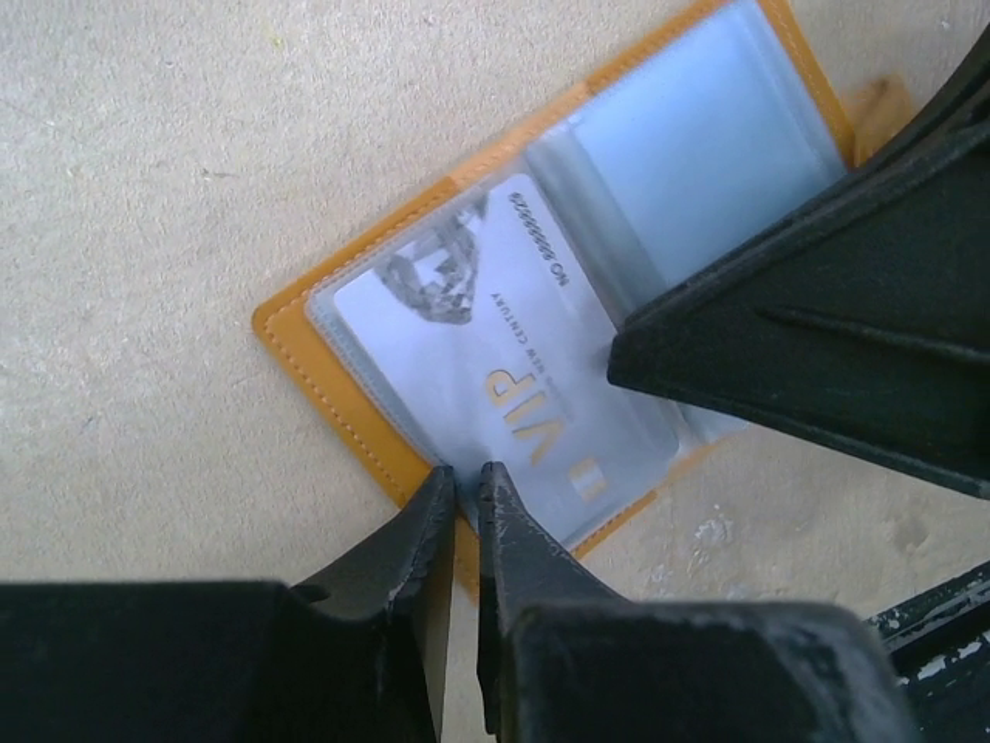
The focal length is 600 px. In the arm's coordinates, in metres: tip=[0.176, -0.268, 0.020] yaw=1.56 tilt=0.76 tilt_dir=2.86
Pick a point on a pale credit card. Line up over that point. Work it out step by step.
Pale credit card: at (486, 328)
Going straight down, the gripper lands at: (461, 467)
Offset right in the picture ≈ 0.004 m
Offset up in the picture ≈ 0.036 m
Picture right, in the arm's axes = (cos(yaw), sin(yaw)) = (cos(1.56), sin(1.56)) = (0.011, 1.000)
Picture up, in the arm's axes = (-sin(yaw), cos(yaw)) = (-1.000, 0.011)
Move = offset right × picture right + offset up × picture up = 0.004 × (0.011, 1.000) + 0.036 × (-1.000, 0.011) = (-0.036, 0.004) m
Goal = tip + move = (0.176, -0.268) + (-0.036, 0.004) = (0.140, -0.264) m
Length of the move = √((-0.036)² + 0.004²) = 0.036 m
Lined up before moving (within 0.02 m)? 0.036 ≥ 0.02, so no
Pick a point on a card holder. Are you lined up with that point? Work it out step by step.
Card holder: at (713, 127)
Going straight down, the gripper lands at: (461, 467)
Offset right in the picture ≈ 0.063 m
Offset up in the picture ≈ 0.088 m
Picture right, in the arm's axes = (cos(yaw), sin(yaw)) = (cos(1.56), sin(1.56)) = (0.011, 1.000)
Picture up, in the arm's axes = (-sin(yaw), cos(yaw)) = (-1.000, 0.011)
Move = offset right × picture right + offset up × picture up = 0.063 × (0.011, 1.000) + 0.088 × (-1.000, 0.011) = (-0.087, 0.064) m
Goal = tip + move = (0.176, -0.268) + (-0.087, 0.064) = (0.089, -0.204) m
Length of the move = √((-0.087)² + 0.064²) = 0.108 m
Lined up (within 0.02 m)? 0.108 ≥ 0.02, so no
